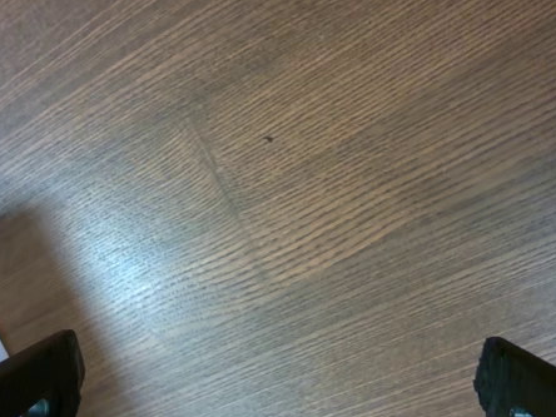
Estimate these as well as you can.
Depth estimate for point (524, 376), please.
about 3.1 inches
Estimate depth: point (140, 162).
about 8.4 inches
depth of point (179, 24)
about 8.0 inches
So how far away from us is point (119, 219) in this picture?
about 8.7 inches
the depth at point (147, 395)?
about 9.0 inches
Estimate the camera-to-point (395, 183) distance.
about 7.6 inches
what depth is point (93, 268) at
about 8.9 inches
